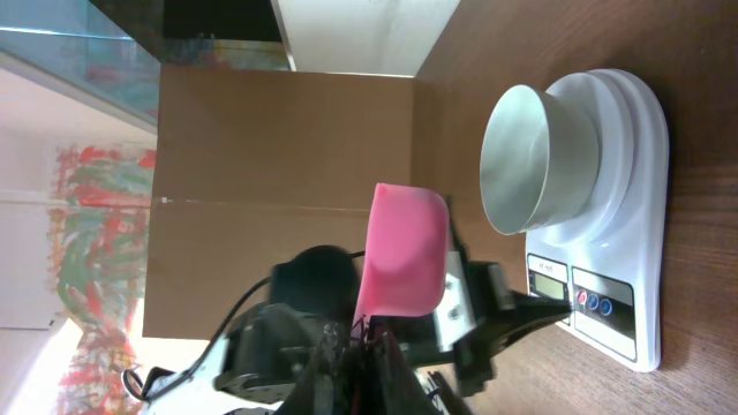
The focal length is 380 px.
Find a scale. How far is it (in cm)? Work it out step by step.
Position in the image: (593, 255)
Endpoints: (591, 344), (602, 70)
Size in pixels = √((602 - 591)² + (344 - 70)²) = 274 px
Real size ≈ 21.5 cm
Distance = focal length · real size / size in pixels = 380 · 21.5 / 274 = 29.8 cm
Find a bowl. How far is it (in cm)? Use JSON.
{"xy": [521, 171], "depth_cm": 35.4}
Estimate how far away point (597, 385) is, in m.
0.311
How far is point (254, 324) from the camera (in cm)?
31.4
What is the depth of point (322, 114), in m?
1.124
